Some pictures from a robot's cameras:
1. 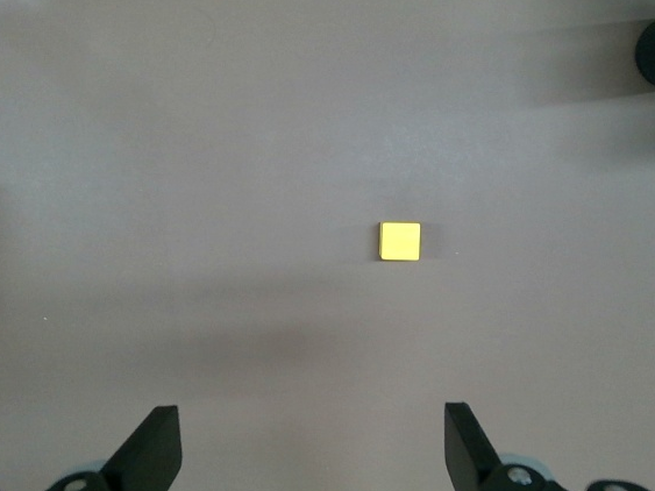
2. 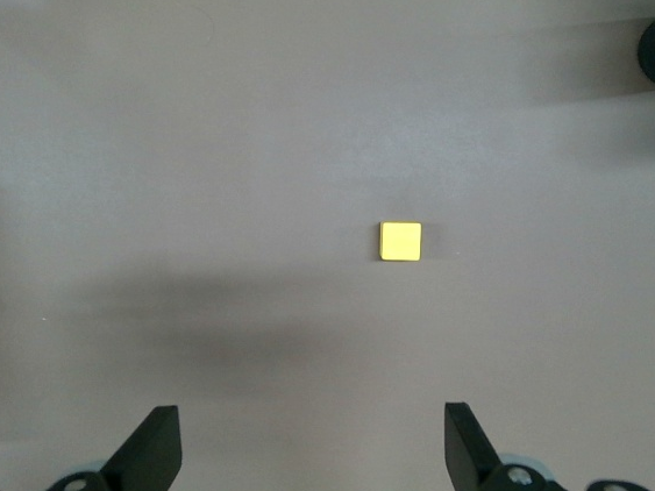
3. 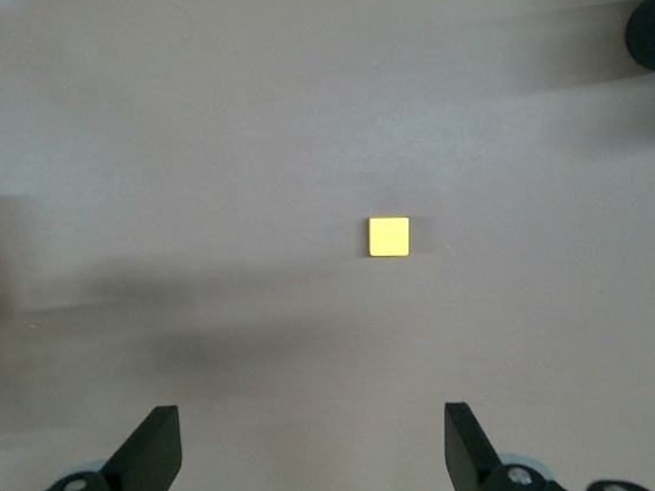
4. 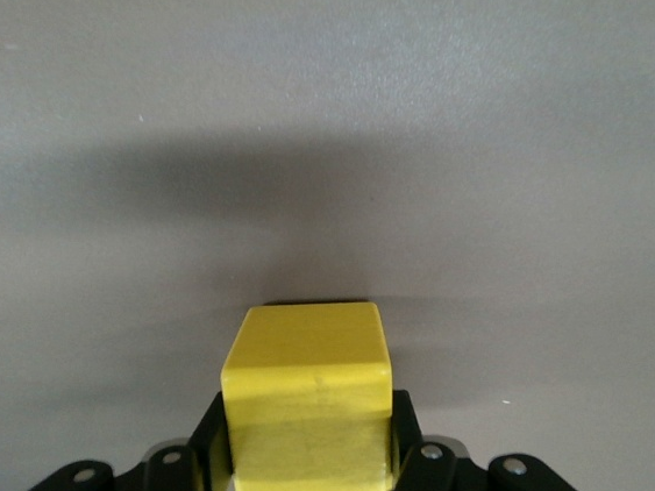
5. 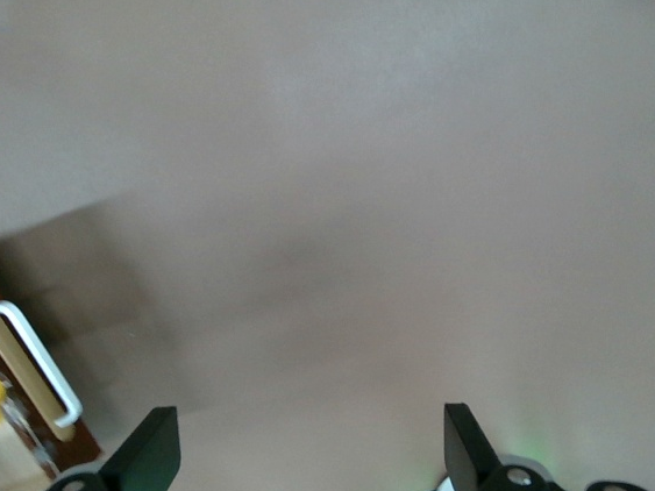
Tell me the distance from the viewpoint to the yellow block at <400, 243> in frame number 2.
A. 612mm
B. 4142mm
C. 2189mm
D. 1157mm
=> A
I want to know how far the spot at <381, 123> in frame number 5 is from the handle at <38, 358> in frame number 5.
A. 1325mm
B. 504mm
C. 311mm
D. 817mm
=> B
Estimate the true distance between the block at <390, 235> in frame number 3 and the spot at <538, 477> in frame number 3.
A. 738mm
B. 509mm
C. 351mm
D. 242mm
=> B
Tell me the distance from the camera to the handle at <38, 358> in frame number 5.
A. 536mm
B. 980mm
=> A
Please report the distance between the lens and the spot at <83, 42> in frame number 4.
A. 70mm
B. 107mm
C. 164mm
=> C
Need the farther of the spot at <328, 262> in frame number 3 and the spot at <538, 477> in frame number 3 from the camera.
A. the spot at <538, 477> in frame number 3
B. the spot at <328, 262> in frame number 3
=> B
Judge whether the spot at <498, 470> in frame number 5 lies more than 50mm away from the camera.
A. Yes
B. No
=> A
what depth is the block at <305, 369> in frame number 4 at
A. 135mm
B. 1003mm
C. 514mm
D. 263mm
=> A
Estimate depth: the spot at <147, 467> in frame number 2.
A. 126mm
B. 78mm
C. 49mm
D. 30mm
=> A
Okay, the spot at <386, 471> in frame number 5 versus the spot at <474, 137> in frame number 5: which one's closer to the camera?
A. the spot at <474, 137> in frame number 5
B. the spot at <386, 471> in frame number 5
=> A
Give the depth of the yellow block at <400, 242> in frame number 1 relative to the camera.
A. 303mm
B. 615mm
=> B
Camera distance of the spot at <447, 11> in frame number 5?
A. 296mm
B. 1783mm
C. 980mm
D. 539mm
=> D
